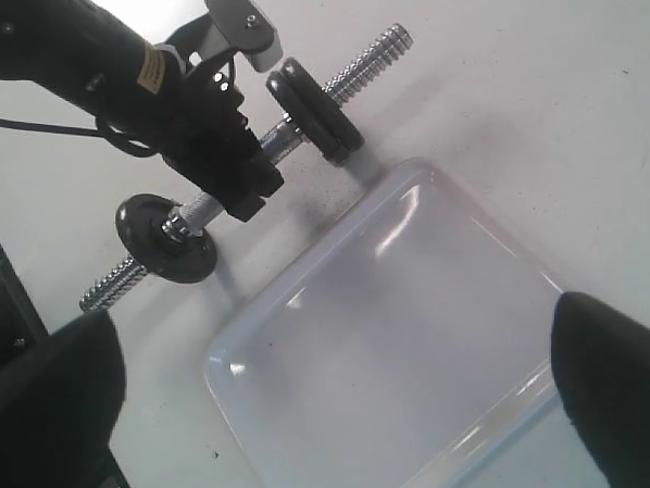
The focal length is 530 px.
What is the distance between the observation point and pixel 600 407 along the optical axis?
0.305ft

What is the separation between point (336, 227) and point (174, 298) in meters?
0.162

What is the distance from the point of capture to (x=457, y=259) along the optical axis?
40.7cm

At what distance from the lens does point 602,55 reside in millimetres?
425

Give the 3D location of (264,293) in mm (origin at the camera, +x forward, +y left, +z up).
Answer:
(452, 51, -42)

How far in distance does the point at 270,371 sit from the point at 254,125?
230 millimetres

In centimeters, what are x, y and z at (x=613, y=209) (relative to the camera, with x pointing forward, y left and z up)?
(38.5, -20.6, 2.5)

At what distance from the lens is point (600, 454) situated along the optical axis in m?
0.094

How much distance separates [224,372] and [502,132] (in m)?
0.298

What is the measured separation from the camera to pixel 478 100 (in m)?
0.442

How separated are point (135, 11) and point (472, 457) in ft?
1.847

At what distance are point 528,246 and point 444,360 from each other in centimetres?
10.4

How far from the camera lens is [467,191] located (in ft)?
1.380

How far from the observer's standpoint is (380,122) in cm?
46.5

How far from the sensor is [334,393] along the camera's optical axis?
40.9cm

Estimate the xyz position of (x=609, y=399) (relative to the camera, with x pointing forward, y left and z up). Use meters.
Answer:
(0.090, -0.047, -0.025)

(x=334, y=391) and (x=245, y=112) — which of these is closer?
(x=334, y=391)

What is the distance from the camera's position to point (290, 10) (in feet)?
1.755

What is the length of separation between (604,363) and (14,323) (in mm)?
575
